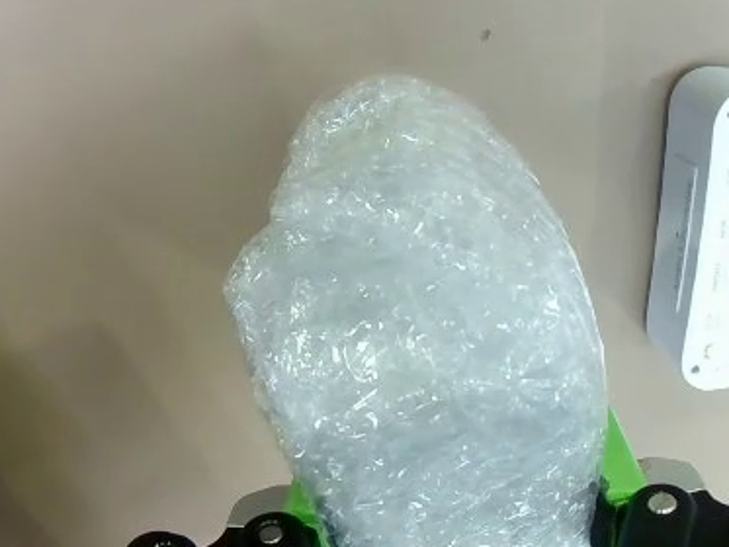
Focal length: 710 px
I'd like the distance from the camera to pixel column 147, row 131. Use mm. around 286 millimeters
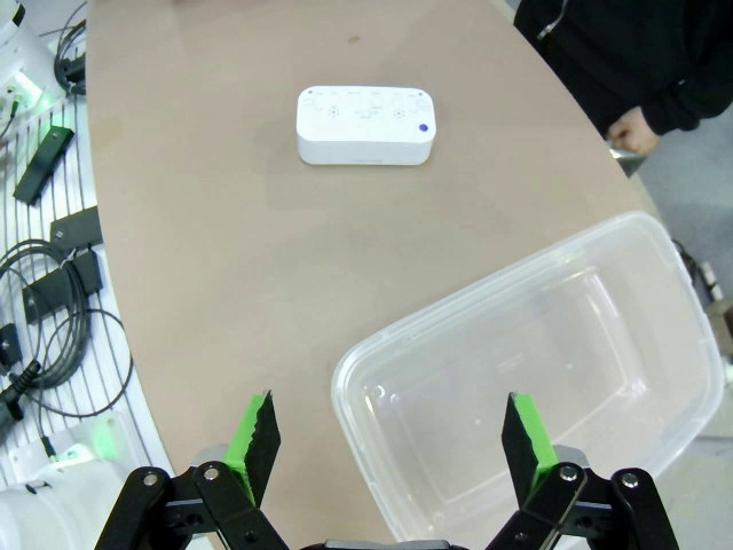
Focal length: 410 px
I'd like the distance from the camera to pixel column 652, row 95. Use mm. around 511 millimeters
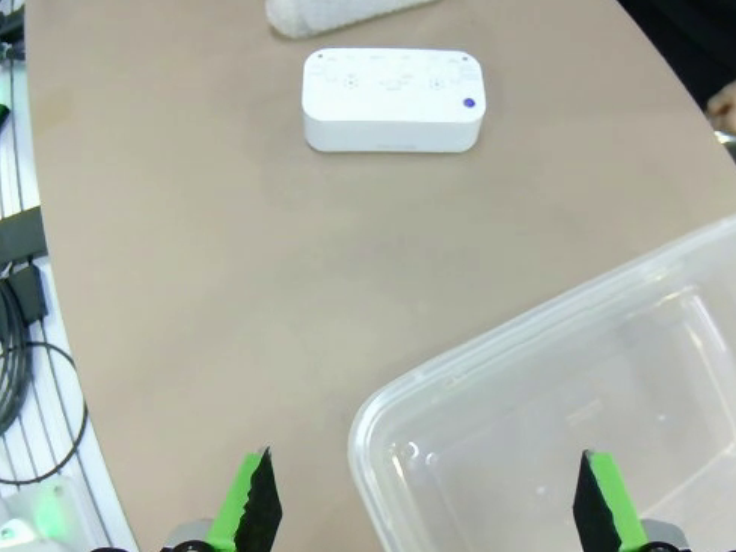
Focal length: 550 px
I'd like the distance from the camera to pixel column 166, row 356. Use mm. around 376 millimeters
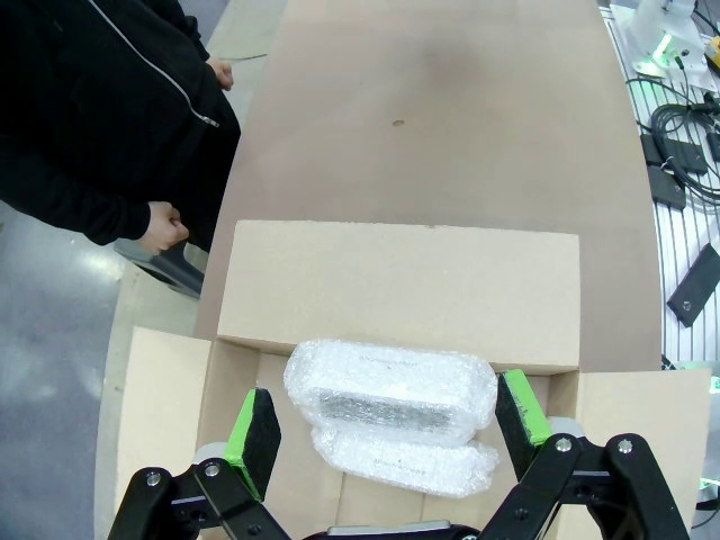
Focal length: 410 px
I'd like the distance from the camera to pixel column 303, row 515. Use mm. around 419 millimeters
